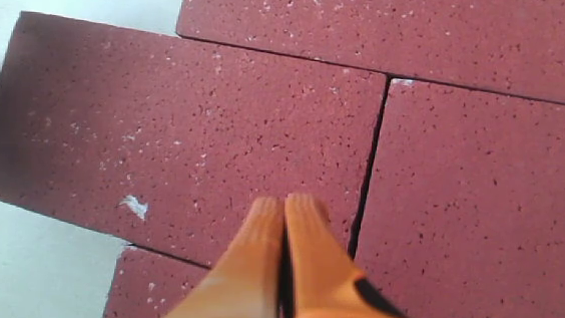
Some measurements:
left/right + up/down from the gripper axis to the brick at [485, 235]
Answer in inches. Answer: 3.7 to the right; 2.7 down
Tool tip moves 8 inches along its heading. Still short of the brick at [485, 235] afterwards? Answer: no
